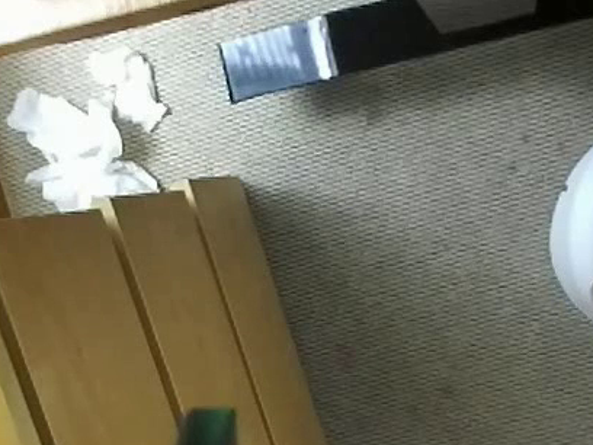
Query: In this image, which is closer: point (246,122) or point (115,275)? Format: JSON
Result: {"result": "point (115,275)"}
Query: What's the camera depth reading for point (333,54)? [feet] Roughly is fine. Format: JSON
Result: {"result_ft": 4}
Query: Which of these is closer to the viewer: point (0,266) or point (582,227)? Format: JSON
Result: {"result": "point (0,266)"}
Query: I want to know how far point (484,99) is from the camera. [feet] Roughly is fine. Format: JSON
Result: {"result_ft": 4}
Query: Tell me how far into the scene point (465,192) sits, measured from the camera. [feet] Roughly is fine. Format: JSON
Result: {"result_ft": 4}
Query: Distance of point (582,227) relative to point (333,54)? [feet] Roughly is fine. Format: JSON
Result: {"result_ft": 1}
